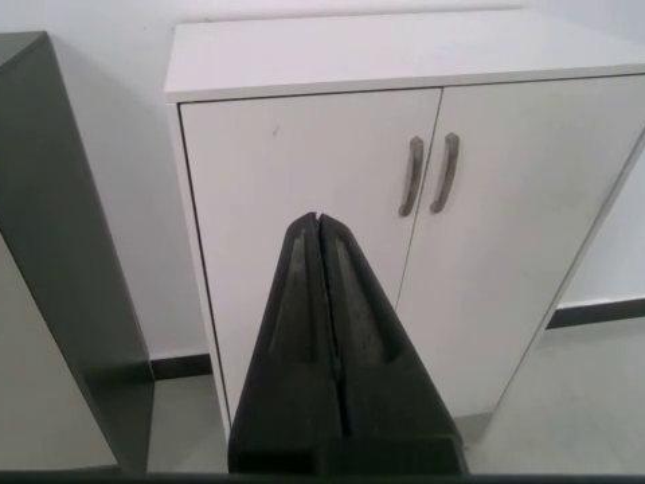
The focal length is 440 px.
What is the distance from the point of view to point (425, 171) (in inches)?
19.57

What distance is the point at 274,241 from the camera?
1.644ft

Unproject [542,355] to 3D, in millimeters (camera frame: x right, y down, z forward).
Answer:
(542, 283, 1125)

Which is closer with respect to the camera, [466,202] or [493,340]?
[466,202]

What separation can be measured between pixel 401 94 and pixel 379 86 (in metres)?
0.025

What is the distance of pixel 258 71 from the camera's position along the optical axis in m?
0.427

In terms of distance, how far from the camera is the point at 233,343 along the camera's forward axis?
0.594m

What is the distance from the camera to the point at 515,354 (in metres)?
0.763

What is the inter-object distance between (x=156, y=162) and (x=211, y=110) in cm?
34.5

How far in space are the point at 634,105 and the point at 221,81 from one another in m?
0.447

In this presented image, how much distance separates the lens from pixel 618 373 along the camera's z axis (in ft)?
3.673

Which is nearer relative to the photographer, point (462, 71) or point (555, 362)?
point (462, 71)

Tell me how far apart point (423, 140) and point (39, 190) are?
0.451 m

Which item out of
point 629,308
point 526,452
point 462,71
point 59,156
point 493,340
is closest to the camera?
point 462,71

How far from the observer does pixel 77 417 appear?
0.619m

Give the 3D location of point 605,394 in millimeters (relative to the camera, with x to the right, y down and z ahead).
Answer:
(662, 359, 1075)

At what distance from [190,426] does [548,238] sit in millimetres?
784

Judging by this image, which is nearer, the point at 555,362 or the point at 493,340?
the point at 493,340

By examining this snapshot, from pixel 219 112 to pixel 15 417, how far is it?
1.798 feet

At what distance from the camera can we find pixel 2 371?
531 mm

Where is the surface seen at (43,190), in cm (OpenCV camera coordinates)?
(-34.5, -6.4, 51.0)

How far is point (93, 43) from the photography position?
57.9cm

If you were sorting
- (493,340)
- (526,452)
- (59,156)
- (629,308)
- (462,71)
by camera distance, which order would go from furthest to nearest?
(629,308)
(526,452)
(493,340)
(59,156)
(462,71)
